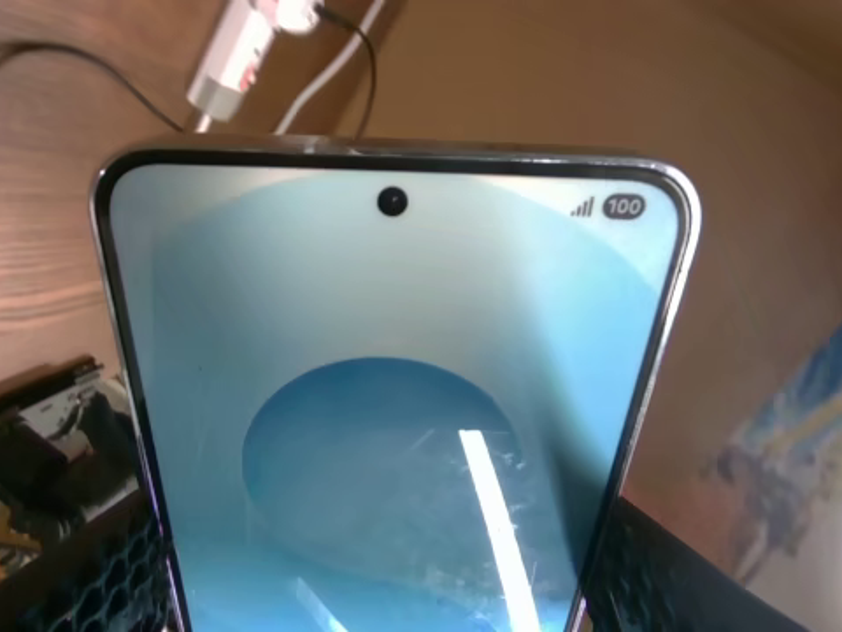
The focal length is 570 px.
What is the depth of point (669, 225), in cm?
6.8
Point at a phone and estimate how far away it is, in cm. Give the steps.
Position in the image: (393, 304)
Endpoints: (128, 385), (649, 385)
Apparent size = 649 − 128 = 521 px
Real size ≈ 7.3 cm
Depth = focal length × real size ÷ apparent size = 570 × 7.3 ÷ 521 = 8.0 cm
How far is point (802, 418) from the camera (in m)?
2.258
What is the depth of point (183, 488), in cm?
8.7
